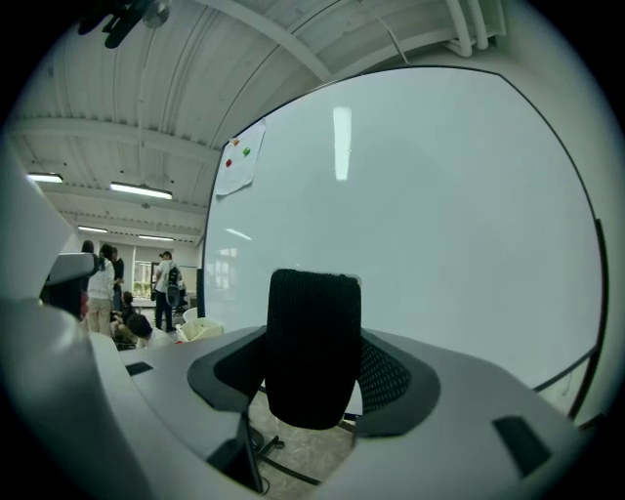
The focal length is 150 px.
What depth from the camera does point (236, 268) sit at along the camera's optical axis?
0.358 metres

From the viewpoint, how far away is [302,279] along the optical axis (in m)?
0.086

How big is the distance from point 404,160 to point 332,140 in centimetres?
16.6

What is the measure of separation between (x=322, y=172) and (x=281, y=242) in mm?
170

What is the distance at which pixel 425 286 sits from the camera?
0.595 ft

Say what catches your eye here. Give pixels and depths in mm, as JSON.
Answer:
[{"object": "eraser", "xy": [314, 331], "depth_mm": 76}]

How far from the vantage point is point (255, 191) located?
1.202 feet

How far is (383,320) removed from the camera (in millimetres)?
200

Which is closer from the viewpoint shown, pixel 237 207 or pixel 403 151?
pixel 403 151

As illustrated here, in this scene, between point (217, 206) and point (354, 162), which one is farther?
point (217, 206)

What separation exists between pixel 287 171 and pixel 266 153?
0.443ft

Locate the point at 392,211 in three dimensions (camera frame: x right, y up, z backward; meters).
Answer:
(0.130, 0.068, -0.216)

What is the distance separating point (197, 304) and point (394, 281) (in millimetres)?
586

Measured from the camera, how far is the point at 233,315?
34.6 centimetres

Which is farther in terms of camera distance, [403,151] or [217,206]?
[217,206]

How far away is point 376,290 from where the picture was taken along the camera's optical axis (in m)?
0.212

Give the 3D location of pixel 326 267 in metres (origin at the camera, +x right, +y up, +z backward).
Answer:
(0.026, -0.023, -0.252)

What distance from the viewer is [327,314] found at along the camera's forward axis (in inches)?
3.03
